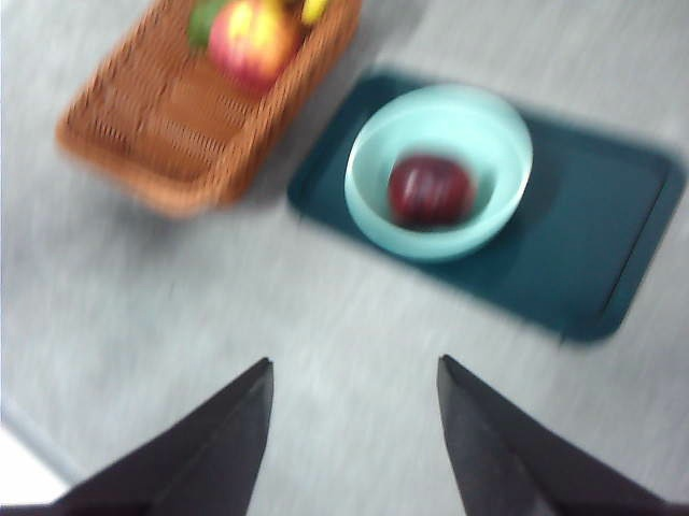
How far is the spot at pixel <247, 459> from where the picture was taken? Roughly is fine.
Its depth is about 0.10m.
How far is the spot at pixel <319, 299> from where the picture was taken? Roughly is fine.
Its depth is about 0.37m.
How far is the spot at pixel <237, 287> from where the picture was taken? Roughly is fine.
Its depth is about 0.39m.
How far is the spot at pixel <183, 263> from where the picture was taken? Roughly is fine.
Its depth is about 0.41m.
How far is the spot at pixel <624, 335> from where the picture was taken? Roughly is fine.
Its depth is about 0.31m.
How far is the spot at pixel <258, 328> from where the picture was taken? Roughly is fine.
Its depth is about 0.37m.
